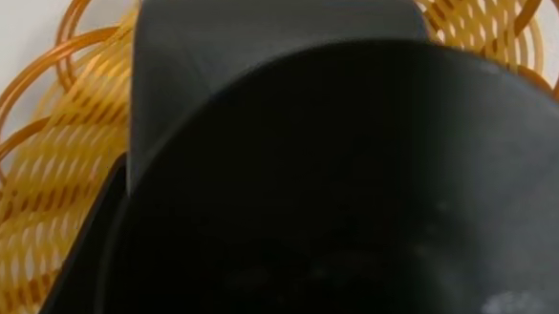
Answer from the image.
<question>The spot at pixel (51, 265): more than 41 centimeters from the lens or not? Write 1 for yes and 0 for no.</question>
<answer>0</answer>
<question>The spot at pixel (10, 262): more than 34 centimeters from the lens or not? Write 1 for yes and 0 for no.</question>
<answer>0</answer>
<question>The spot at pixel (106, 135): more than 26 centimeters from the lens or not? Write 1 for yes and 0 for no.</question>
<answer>0</answer>
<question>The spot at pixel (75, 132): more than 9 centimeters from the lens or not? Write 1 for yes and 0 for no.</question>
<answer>1</answer>
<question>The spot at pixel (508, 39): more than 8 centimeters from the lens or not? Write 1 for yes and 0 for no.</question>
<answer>1</answer>
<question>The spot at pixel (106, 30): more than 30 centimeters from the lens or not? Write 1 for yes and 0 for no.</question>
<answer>0</answer>
